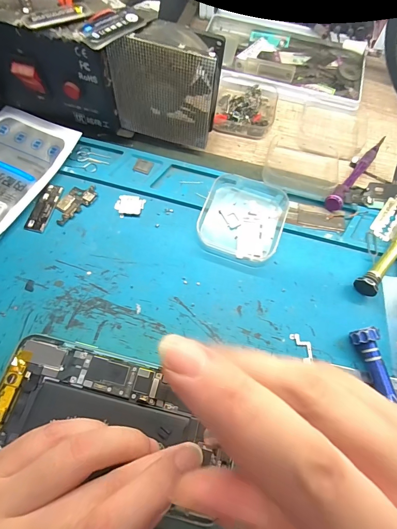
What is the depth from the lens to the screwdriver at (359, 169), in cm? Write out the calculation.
Edges: (384, 136), (328, 211)
Physical size parallel to the image plane ≈ 8.3 cm
Apparent size = √((384 - 328)² + (211 - 136)²) = 94 px
Focal length ≈ 310 px
Depth = focal length · physical size / apparent size = 310 · 8.3 / 94 = 27.4 cm
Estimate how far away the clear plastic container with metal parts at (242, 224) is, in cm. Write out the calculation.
Edges: (203, 206), (282, 232)
Physical size parallel to the image plane ≈ 6.7 cm
Apparent size = √((282 - 203)² + (232 - 206)²) = 83 px
Depth = focal length · physical size / apparent size = 310 · 6.7 / 83 = 25.0 cm
